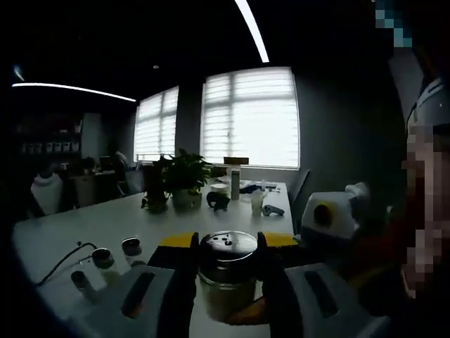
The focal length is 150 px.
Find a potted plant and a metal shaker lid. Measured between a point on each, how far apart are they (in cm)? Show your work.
Potted plant: at (186, 172), depth: about 87.3 cm
Metal shaker lid: at (227, 257), depth: about 8.0 cm
Difference in the image plane: about 26.0 cm
Depth difference = 87.3 - 8.0 = 79.3 cm
Total distance = sqrt(difference in the image plane^2 + depth difference^2) = sqrt(26.0^2 + 79.3^2) = 83.5 cm
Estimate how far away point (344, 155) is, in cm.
168.6
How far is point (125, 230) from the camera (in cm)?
49.7
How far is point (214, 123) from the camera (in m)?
2.596
